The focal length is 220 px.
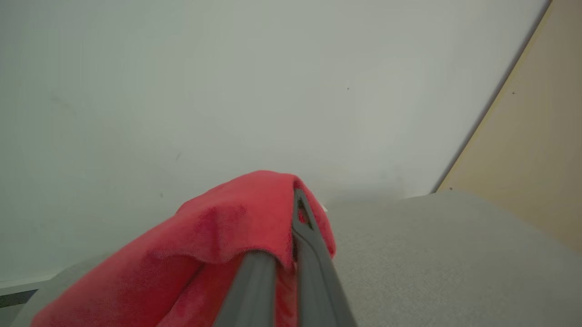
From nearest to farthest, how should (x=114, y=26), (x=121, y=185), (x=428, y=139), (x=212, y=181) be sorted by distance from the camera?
(x=114, y=26) → (x=121, y=185) → (x=212, y=181) → (x=428, y=139)

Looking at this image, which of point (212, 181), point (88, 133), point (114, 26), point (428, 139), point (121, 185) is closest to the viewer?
point (114, 26)

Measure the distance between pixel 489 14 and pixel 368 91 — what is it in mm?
408

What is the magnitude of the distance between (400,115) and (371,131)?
4.08 inches

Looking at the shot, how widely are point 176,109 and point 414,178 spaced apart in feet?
2.835

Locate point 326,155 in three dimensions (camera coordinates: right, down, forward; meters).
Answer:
(0.099, -0.072, 0.598)

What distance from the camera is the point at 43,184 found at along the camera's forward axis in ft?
1.154

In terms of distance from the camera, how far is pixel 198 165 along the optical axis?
46.0cm

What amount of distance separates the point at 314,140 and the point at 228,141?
21.4 centimetres

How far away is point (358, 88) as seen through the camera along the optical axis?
1.719 feet

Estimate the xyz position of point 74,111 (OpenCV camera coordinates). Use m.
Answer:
(-0.324, -0.106, 0.321)

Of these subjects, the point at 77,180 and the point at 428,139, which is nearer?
the point at 77,180

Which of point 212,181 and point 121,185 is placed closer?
point 121,185

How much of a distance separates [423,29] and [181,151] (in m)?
0.609

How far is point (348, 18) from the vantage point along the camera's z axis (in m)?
0.422

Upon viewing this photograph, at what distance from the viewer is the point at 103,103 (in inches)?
13.09

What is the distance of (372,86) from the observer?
0.538 metres

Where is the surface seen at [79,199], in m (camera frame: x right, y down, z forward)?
(-0.383, 0.033, 0.390)

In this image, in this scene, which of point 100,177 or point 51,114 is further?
point 100,177

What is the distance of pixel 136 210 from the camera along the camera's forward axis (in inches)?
17.82

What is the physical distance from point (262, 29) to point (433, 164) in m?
0.839

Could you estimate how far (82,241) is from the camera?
1.430 ft

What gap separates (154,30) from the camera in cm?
31.2
